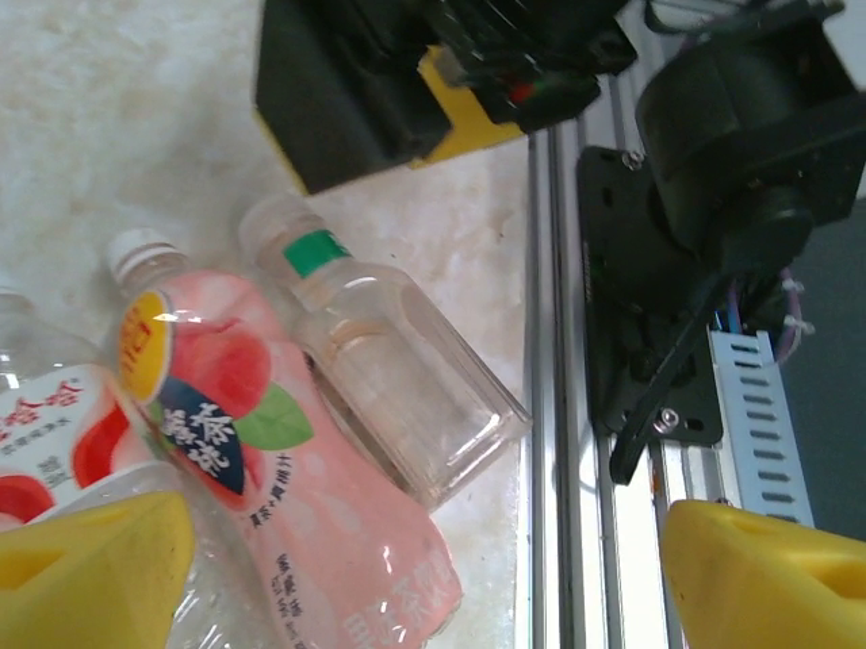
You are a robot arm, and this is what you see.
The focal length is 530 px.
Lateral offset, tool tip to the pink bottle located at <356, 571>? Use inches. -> left by 0.9
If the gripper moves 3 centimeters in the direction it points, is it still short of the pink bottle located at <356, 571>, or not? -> Yes
